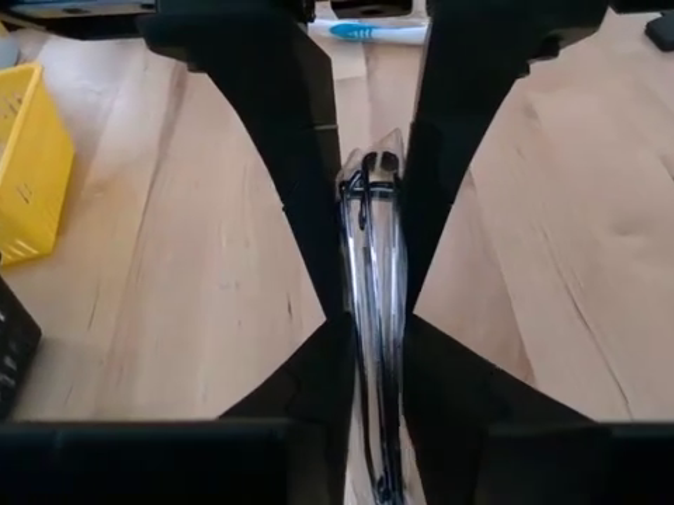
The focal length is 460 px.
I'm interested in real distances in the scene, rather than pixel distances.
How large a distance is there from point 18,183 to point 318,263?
203mm

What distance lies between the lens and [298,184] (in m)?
0.104

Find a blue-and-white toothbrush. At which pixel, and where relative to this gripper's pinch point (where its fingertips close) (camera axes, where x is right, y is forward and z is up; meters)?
(367, 30), offset (0.012, 0.224, 0.183)

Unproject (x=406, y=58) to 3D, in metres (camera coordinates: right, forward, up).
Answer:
(0.048, 0.315, 0.135)

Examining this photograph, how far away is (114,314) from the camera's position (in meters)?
0.224

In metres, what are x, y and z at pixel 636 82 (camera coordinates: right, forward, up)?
(0.179, 0.270, 0.102)

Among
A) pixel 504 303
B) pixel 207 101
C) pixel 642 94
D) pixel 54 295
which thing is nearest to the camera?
pixel 504 303

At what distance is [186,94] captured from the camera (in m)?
0.326

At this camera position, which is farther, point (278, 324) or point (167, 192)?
point (167, 192)

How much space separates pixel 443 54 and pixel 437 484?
77mm

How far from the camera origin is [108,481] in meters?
0.036

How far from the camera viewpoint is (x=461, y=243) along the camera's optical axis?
0.221 meters

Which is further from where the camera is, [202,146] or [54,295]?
[202,146]

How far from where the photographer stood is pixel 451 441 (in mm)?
69

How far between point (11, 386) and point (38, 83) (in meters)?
0.174

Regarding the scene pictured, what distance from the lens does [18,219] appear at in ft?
0.742

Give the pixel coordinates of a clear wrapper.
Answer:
(374, 267)

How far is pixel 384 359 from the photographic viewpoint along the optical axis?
3.86 inches

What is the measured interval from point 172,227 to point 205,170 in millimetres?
45
